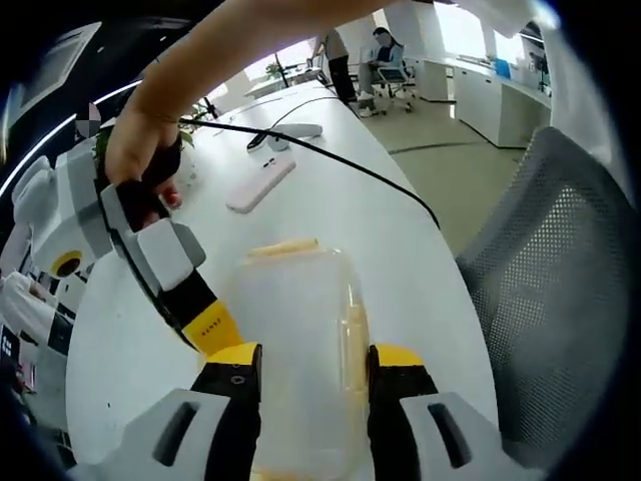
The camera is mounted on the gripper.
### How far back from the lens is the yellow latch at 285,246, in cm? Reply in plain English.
In this image, the depth of the yellow latch at 285,246 is roughly 26.7 cm.

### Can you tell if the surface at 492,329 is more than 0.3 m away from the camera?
nope

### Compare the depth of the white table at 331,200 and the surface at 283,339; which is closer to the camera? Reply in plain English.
Of the white table at 331,200 and the surface at 283,339, the camera is closer to the surface at 283,339.

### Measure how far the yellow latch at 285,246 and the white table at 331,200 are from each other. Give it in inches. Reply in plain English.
From the yellow latch at 285,246 to the white table at 331,200 it is 3.8 in.

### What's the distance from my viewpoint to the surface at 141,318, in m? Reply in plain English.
The distance between the lens and the surface at 141,318 is 0.267 m.

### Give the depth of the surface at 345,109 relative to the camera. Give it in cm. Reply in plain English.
The surface at 345,109 appears at a camera distance of 56.3 cm.

